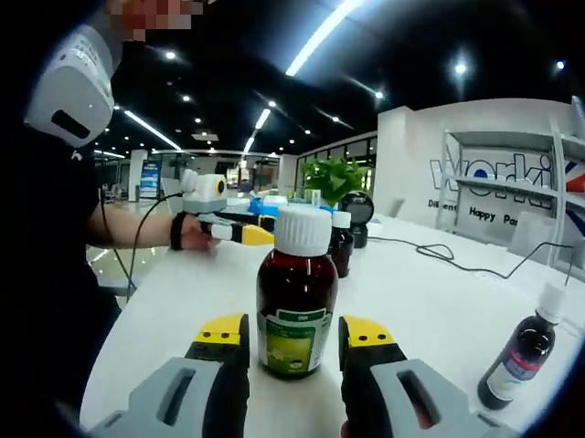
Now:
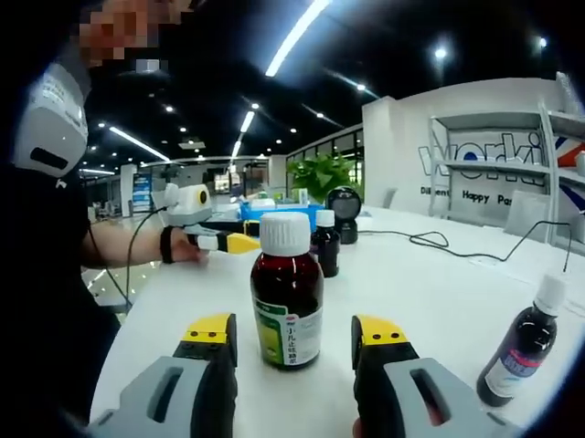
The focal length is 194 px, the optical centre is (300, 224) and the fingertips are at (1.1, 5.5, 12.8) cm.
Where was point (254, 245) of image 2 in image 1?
[269, 239]
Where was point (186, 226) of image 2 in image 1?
[200, 214]
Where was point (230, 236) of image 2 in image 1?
[246, 228]
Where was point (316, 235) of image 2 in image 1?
[332, 236]
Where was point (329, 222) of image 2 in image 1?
[345, 223]
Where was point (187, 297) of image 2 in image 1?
[194, 286]
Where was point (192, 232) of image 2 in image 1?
[207, 220]
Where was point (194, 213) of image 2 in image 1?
[209, 202]
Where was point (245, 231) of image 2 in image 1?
[259, 225]
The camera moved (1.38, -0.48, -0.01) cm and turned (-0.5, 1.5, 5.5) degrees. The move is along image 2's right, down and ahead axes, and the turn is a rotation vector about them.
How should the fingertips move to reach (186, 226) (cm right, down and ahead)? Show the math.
Same point in image 1: (200, 214)
Lens distortion: too large to triangulate
Depth by eye ~ 28.4 cm
Right of the camera ~ -19.2 cm
Down from the camera ~ 0.3 cm
Offset = (right, down, depth) - fingertips = (-19.2, 0.3, 28.4) - (1.1, 5.5, 12.8) = (-20.3, -5.2, 15.6) cm
If I closed now, would that point be between the fingertips? no
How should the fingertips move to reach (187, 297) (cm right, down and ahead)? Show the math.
Same point in image 1: (194, 286)
Lens distortion: too large to triangulate
Depth by eye ~ 21.1 cm
Right of the camera ~ -14.8 cm
Down from the camera ~ 9.5 cm
Offset = (right, down, depth) - fingertips = (-14.8, 9.5, 21.1) - (1.1, 5.5, 12.8) = (-15.9, 4.0, 8.3) cm
If I closed now, would that point be between the fingertips? no
